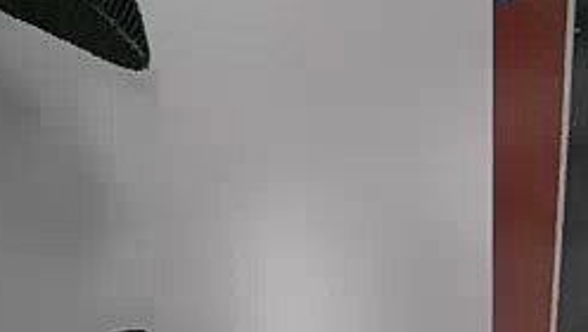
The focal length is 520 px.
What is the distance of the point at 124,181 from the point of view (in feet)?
0.730

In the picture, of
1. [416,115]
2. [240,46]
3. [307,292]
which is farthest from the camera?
[416,115]

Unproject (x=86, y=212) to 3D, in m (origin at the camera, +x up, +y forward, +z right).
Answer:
(-0.019, 0.214, -0.082)

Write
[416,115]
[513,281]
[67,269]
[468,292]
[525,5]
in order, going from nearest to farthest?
1. [67,269]
2. [416,115]
3. [468,292]
4. [525,5]
5. [513,281]

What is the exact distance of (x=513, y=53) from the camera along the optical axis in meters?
2.154

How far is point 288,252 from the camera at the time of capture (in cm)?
28.9

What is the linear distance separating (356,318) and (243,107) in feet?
0.550

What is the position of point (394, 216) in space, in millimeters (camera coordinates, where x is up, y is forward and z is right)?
(-36, 352, 71)

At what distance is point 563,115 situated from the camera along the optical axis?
8.599 feet

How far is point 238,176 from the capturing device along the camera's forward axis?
0.857 ft

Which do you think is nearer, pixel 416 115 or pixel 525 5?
pixel 416 115

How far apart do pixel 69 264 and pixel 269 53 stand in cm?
13.3

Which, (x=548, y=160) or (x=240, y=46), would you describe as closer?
(x=240, y=46)

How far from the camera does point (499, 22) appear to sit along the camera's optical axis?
2039 millimetres

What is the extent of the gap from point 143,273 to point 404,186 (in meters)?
0.191

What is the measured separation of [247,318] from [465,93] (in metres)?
0.242

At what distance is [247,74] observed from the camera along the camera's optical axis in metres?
0.258

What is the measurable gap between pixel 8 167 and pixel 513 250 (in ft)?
8.338

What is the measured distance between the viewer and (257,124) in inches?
10.43

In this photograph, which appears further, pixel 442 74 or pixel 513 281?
pixel 513 281

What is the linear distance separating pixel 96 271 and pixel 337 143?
150mm

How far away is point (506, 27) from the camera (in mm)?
2085

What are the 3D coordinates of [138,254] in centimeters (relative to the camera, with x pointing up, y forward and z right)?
(-3.9, 23.0, -6.7)
